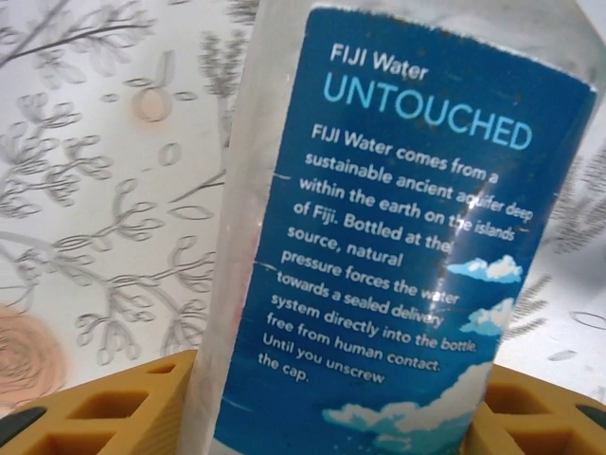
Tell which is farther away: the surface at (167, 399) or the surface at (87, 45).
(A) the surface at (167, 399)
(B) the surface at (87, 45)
(B)
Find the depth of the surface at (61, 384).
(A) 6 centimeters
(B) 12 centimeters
(B)
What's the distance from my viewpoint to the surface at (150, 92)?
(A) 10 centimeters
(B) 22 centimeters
(A)
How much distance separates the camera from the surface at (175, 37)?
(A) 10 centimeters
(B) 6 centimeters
(A)
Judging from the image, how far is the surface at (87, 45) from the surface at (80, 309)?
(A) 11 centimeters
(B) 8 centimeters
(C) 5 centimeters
(B)
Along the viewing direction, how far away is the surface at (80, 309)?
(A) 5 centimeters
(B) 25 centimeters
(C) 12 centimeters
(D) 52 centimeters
(C)
